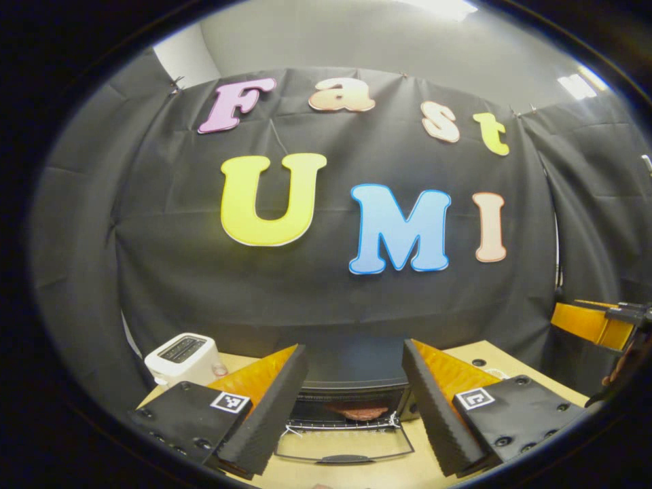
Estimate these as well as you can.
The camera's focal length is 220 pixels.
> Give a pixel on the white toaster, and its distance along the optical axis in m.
(183, 356), 0.38 meters
